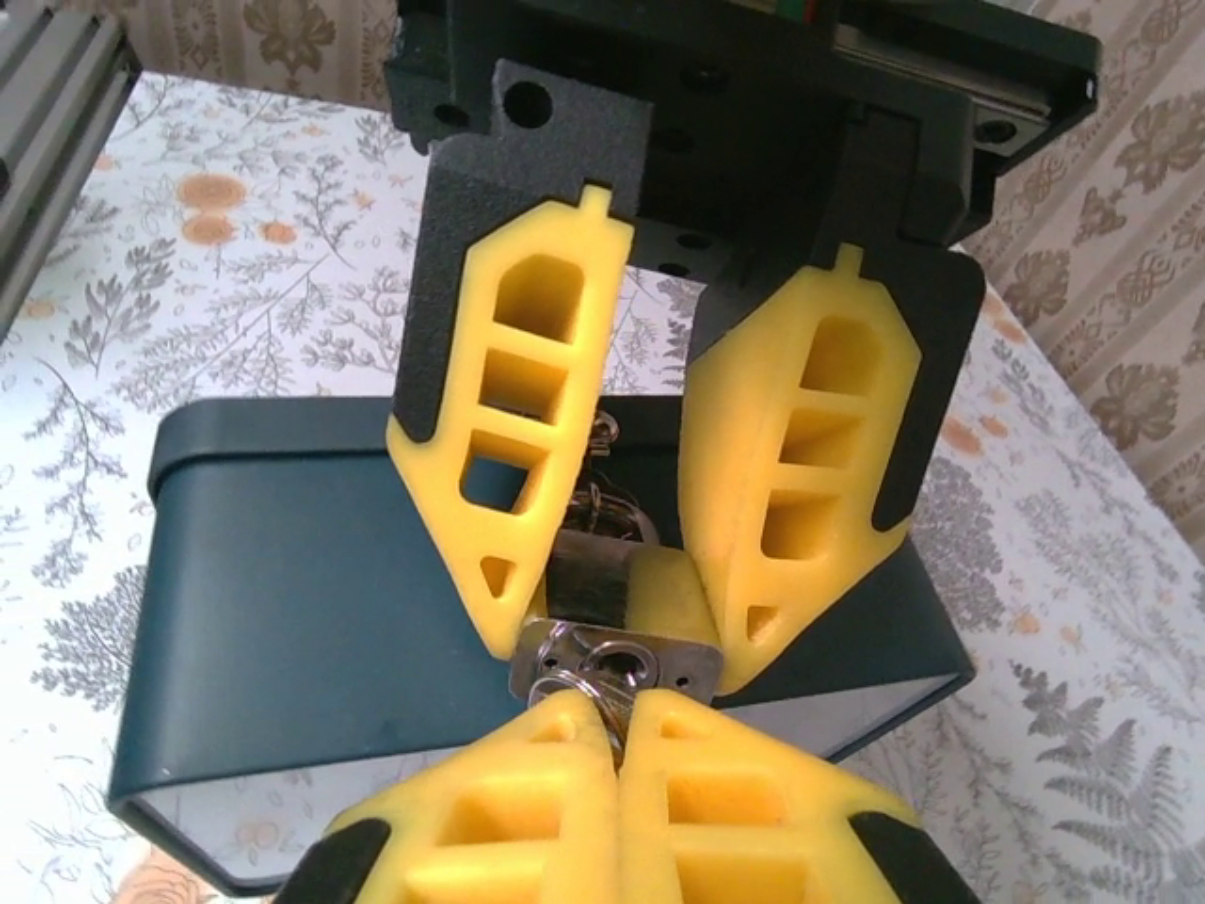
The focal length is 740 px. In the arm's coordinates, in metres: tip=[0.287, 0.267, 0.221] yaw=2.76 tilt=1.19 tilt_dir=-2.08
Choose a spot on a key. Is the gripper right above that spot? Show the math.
Key: pixel (599, 682)
Spot straight below the gripper: below the image
Gap right in the image ≈ -0.001 m
Gap up in the image ≈ 0.008 m
Image right, in the arm's axes = (cos(yaw), sin(yaw)) = (cos(2.76), sin(2.76)) = (-0.928, 0.372)
Image up, in the arm's axes = (-sin(yaw), cos(yaw)) = (-0.372, -0.928)
Move = gap right × image right + gap up × image up = -0.001 × (-0.928, 0.372) + 0.008 × (-0.372, -0.928) = (-0.002, -0.008) m
Goal = tip + move = (0.287, 0.267) + (-0.002, -0.008) = (0.285, 0.259) m
Length of the move = √((-0.002)² + (-0.008)²) = 0.008 m
Lined up (within 0.02 m)? 0.008 < 0.02, so yes
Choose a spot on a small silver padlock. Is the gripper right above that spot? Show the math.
Small silver padlock: pixel (614, 637)
Spot straight below the gripper: below the image
Gap right in the image ≈ 0.000 m
Gap up in the image ≈ 0.013 m
Image right, in the arm's axes = (cos(yaw), sin(yaw)) = (cos(2.76), sin(2.76)) = (-0.928, 0.372)
Image up, in the arm's axes = (-sin(yaw), cos(yaw)) = (-0.372, -0.928)
Move = gap right × image right + gap up × image up = 0.000 × (-0.928, 0.372) + 0.013 × (-0.372, -0.928) = (-0.005, -0.012) m
Goal = tip + move = (0.287, 0.267) + (-0.005, -0.012) = (0.282, 0.255) m
Length of the move = √((-0.005)² + (-0.012)²) = 0.013 m
Lined up (within 0.02 m)? 0.013 < 0.02, so yes
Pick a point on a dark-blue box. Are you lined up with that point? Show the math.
Dark-blue box: pixel (302, 584)
Spot straight below the gripper: below the image
Gap right in the image ≈ -0.047 m
Gap up in the image ≈ 0.037 m
Image right, in the arm's axes = (cos(yaw), sin(yaw)) = (cos(2.76), sin(2.76)) = (-0.928, 0.372)
Image up, in the arm's axes = (-sin(yaw), cos(yaw)) = (-0.372, -0.928)
Move = gap right × image right + gap up × image up = -0.047 × (-0.928, 0.372) + 0.037 × (-0.372, -0.928) = (0.030, -0.052) m
Goal = tip + move = (0.287, 0.267) + (0.030, -0.052) = (0.317, 0.215) m
Length of the move = √(0.030² + (-0.052)²) = 0.060 m
Lined up (within 0.02 m)? 0.060 ≥ 0.02, so no
